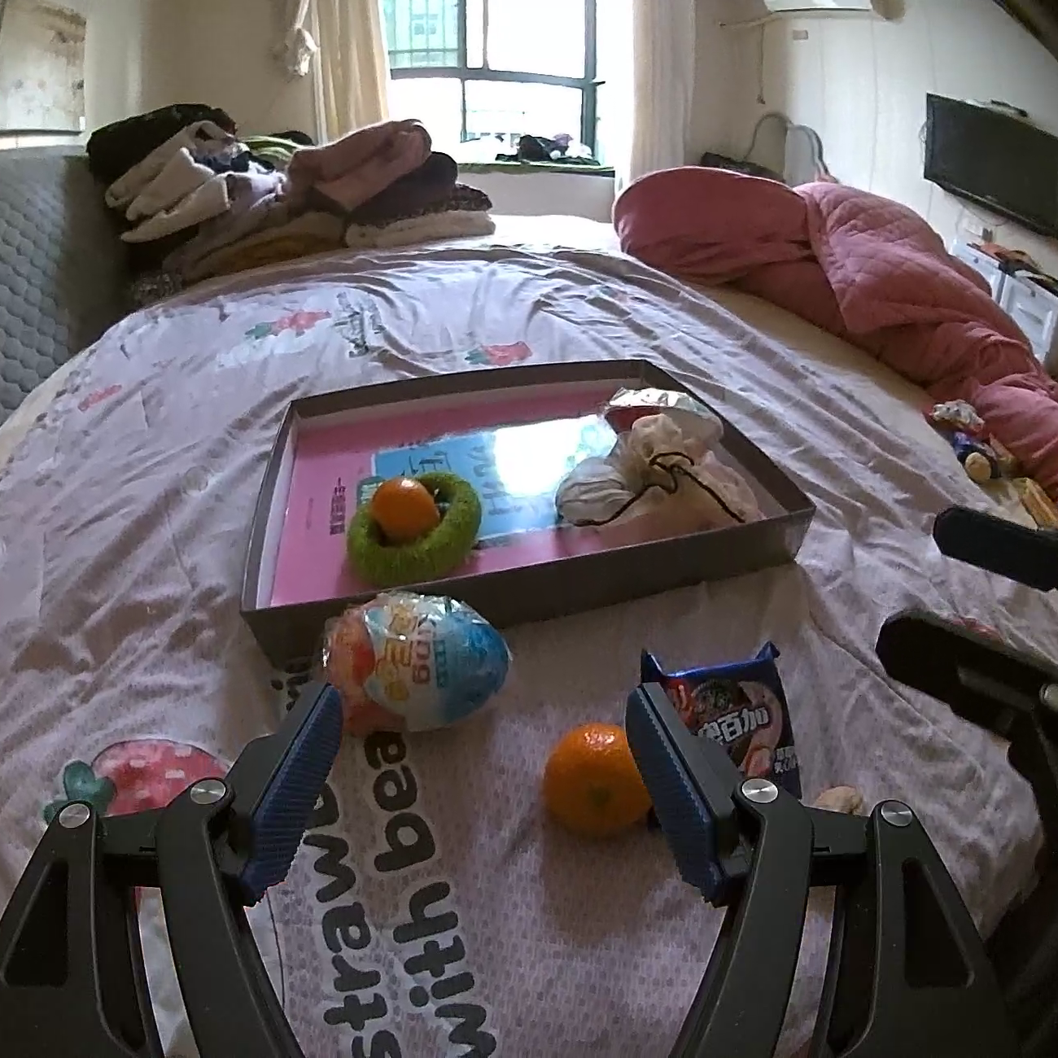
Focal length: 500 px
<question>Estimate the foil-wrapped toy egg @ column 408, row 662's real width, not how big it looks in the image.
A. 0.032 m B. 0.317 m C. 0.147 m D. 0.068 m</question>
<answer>D</answer>
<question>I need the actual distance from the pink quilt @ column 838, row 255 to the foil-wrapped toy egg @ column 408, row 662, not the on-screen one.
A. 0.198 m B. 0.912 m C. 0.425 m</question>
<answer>B</answer>
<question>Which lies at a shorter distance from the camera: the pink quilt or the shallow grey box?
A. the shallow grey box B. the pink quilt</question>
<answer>A</answer>
